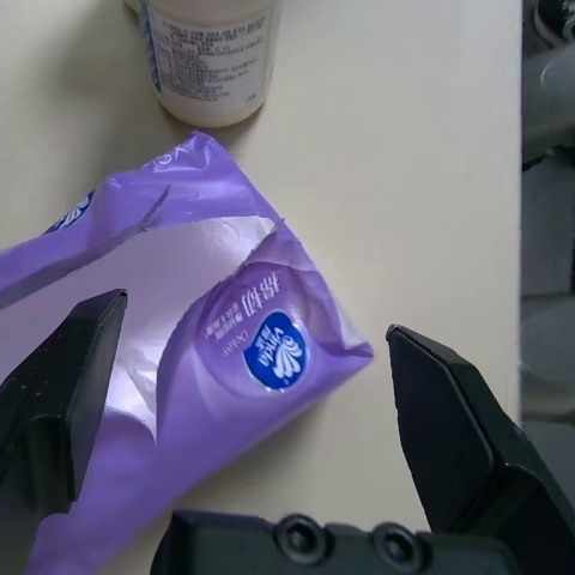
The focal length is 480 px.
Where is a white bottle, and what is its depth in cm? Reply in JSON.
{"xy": [211, 48], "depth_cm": 18.1}
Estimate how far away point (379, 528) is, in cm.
6.2
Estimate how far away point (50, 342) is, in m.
0.084
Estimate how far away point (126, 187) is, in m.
0.159
